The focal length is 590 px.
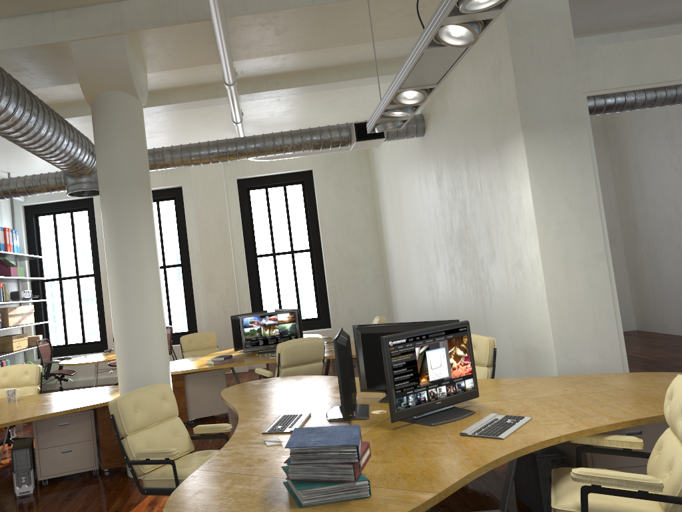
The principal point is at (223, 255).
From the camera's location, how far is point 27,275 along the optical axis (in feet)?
41.3

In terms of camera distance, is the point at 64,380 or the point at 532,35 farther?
the point at 64,380

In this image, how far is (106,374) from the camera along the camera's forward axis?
12.3m

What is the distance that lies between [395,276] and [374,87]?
3643 millimetres

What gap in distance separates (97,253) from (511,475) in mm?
10020

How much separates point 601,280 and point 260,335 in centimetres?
424

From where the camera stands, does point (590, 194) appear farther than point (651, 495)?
Yes

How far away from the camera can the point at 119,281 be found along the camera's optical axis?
223 inches

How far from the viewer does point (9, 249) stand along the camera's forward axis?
35.9ft

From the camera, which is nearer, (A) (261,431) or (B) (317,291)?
(A) (261,431)

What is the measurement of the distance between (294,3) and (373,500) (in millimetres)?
4402

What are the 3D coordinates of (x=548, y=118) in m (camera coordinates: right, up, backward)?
(2.83, 1.20, -5.14)

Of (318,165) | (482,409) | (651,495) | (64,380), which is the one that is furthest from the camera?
(318,165)

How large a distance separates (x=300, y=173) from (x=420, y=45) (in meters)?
9.08

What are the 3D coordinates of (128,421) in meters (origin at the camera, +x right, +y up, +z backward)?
(-0.66, -1.14, -4.09)

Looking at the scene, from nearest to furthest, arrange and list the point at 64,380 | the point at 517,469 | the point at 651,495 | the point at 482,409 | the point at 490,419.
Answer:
1. the point at 651,495
2. the point at 490,419
3. the point at 482,409
4. the point at 517,469
5. the point at 64,380

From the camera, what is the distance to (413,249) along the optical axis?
939cm

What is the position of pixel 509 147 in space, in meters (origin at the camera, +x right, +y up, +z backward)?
(2.64, 1.00, -5.45)

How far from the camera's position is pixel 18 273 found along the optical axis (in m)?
11.1

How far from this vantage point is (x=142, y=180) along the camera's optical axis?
5.79 m

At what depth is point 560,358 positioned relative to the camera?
503 cm

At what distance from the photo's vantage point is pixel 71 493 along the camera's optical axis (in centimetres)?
533

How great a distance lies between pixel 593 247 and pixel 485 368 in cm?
138
